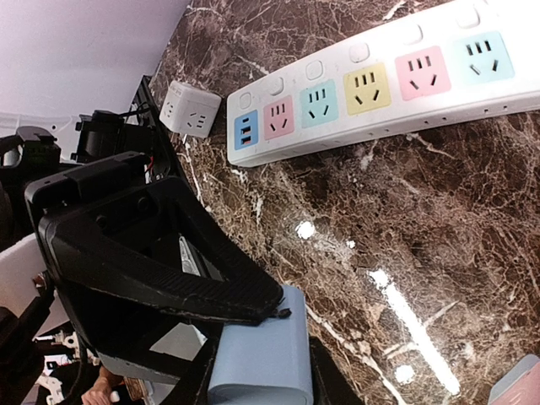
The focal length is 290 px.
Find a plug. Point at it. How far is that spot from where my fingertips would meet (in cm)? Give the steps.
Where the fingertips would meet: at (263, 350), depth ≈ 9.4 cm
Plug: at (190, 107), depth ≈ 32.7 cm
Ahead = object depth - fingertip depth = 32.7 - 9.4 = 23.3 cm
Right of the fingertips ≈ -8.6 cm
Down from the fingertips ≈ -16.7 cm
Straight-line distance = √(ahead² + right² + down²) = √(23.3² + (-8.6)² + (-16.7)²) = 29.9 cm
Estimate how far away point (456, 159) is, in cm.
16.2
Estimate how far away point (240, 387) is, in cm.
6.1
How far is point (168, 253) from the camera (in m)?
0.14
